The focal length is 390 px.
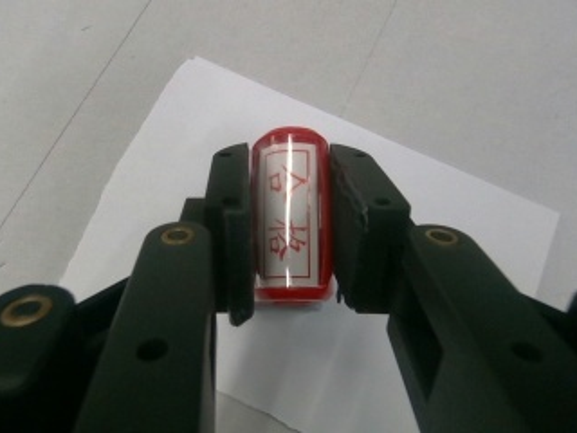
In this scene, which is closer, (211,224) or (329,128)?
(211,224)

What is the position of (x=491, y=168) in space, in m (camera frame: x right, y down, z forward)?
(0.073, -0.017, 0.147)

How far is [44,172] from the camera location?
135 mm

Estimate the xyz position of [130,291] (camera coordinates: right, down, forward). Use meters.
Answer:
(-0.026, 0.012, 0.063)

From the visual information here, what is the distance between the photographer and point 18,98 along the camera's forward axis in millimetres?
141

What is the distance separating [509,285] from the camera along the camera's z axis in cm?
6.9

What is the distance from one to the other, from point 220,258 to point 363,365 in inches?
2.69

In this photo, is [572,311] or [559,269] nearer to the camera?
[572,311]

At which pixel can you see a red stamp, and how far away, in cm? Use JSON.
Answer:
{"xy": [289, 217], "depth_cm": 10.4}

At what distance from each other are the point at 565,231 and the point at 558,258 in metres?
0.010

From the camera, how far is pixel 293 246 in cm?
10.3

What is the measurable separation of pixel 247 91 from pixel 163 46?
39 millimetres

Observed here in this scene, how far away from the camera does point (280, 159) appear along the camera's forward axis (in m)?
0.107

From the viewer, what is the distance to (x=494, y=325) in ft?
0.197

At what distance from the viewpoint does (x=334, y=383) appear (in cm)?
12.5

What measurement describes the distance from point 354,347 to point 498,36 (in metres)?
0.134

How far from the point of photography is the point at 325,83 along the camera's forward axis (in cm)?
15.0

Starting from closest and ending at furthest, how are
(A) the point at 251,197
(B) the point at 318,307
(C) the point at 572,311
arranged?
(C) the point at 572,311 < (A) the point at 251,197 < (B) the point at 318,307
